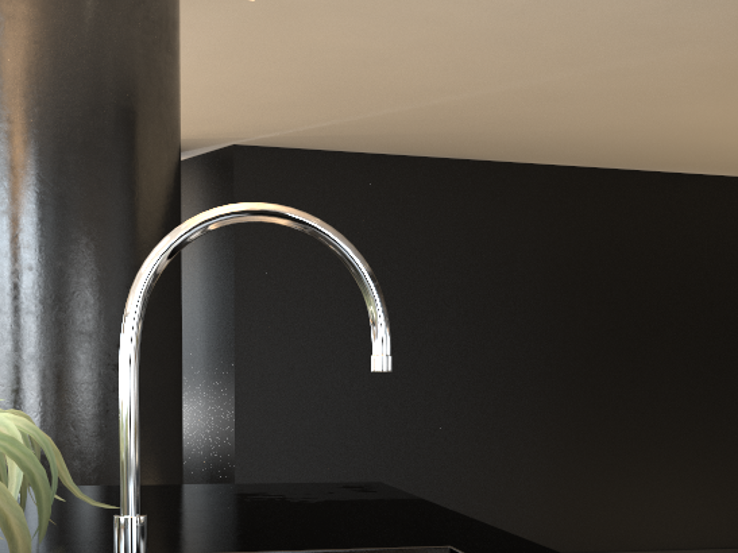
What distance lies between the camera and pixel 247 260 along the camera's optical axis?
759 cm

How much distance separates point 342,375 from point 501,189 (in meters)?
1.62

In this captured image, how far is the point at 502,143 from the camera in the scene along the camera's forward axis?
24.4 ft

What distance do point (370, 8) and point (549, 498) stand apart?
4.11 m

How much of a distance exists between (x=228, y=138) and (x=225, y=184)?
343 mm

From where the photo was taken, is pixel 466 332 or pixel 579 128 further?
pixel 466 332

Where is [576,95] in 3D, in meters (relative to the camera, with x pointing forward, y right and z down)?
(6.16, 1.05, -0.90)

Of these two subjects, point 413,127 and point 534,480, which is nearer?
point 413,127

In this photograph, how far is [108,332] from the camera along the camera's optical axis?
12.1ft

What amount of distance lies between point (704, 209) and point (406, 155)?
2.14 m

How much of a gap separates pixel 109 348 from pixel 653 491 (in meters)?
5.31

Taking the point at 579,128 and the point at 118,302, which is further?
the point at 579,128

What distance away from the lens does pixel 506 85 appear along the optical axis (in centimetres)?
601

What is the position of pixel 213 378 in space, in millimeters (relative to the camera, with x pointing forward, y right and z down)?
(7740, -998, 655)

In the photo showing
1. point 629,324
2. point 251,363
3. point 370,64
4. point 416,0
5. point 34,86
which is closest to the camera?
point 34,86

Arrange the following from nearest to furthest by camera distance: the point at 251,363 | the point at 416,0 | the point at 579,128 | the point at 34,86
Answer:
the point at 34,86
the point at 416,0
the point at 579,128
the point at 251,363

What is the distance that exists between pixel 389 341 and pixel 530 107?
535cm

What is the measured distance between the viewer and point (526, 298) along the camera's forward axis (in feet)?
26.1

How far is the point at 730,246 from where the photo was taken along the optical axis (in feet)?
27.3

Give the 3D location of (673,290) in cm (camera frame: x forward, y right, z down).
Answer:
(820, 210, 9)

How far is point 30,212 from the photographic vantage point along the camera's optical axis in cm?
358

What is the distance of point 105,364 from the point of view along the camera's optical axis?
3676mm

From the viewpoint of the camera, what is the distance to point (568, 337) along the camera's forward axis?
8003 mm
